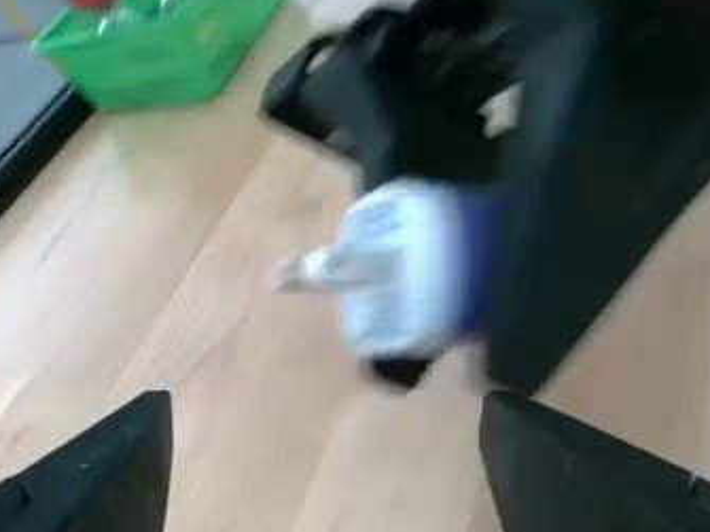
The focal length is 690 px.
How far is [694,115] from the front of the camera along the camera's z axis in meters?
0.123

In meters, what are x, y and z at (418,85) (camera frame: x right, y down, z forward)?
(0.014, -0.043, 0.168)

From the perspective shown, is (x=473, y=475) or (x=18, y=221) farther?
(x=18, y=221)

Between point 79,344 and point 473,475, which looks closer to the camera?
point 473,475

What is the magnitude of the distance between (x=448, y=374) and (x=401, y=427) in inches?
0.87

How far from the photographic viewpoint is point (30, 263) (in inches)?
12.81

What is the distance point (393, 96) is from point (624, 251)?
2.58 inches

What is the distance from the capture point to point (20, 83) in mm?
2814

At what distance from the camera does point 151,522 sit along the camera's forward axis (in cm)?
8.9

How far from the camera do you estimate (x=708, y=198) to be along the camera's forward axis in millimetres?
232

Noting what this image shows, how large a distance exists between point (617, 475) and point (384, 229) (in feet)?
0.192

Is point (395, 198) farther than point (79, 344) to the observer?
No

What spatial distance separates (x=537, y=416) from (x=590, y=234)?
3.6cm

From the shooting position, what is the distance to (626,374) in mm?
196

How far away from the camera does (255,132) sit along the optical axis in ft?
1.135

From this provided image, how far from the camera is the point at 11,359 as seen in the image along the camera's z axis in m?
0.279

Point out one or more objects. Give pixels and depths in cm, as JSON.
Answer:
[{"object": "charger", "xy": [407, 287], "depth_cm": 12.0}]

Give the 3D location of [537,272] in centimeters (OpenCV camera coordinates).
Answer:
(2.9, 0.1, 11.5)
